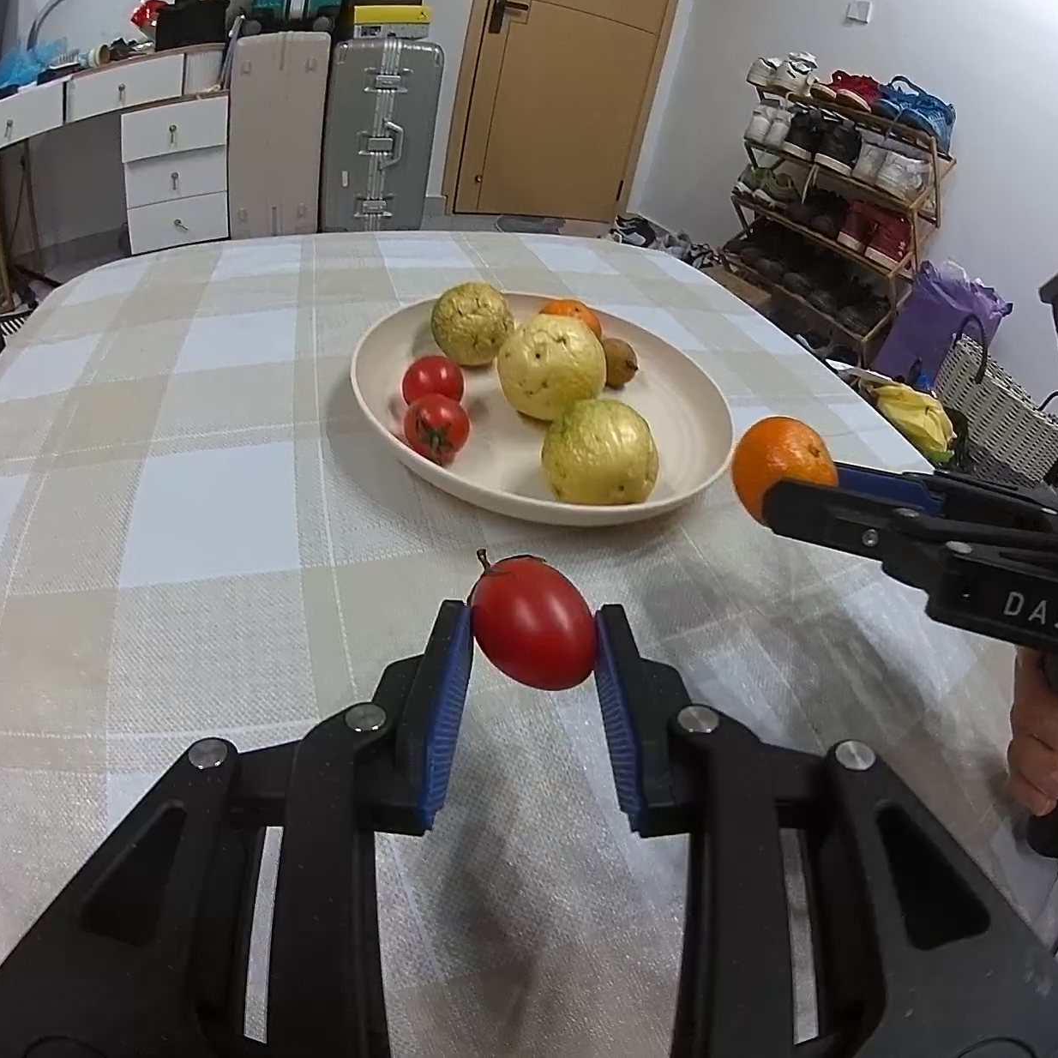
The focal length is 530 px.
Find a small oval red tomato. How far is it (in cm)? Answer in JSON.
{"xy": [428, 375], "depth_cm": 28.6}
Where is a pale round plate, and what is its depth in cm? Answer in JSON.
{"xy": [676, 429], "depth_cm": 33.5}
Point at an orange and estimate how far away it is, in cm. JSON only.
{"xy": [781, 448], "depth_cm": 16.4}
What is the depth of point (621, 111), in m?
2.622
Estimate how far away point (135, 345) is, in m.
0.315
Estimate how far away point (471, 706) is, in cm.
18.5
